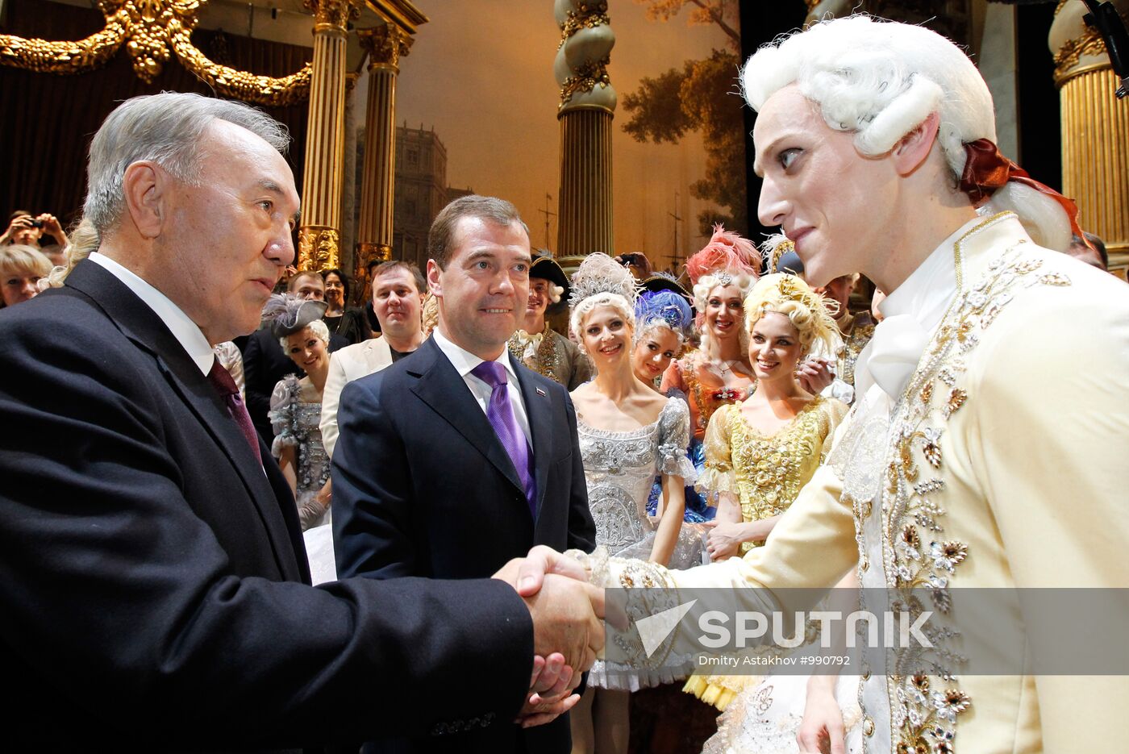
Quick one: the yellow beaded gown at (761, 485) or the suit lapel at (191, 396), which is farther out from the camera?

the yellow beaded gown

